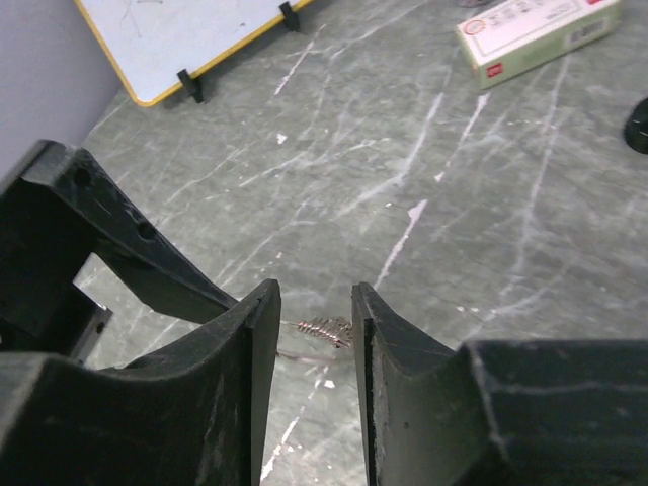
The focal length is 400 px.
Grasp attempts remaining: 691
Input: What's the camera's distance to the point seen at (329, 328)? A rough figure will do.
Output: Approx. 0.34 metres
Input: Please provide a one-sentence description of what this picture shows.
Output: Two black gripper fingers are positioned around a small coiled, brownish object on a grey marble-patterned surface, with a box and a white board with a yellow edge in the background.
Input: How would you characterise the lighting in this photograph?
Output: Dim and fairly even
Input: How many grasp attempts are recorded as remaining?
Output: There are 691 grasp attempts remaining.
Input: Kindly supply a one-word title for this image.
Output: Gripper
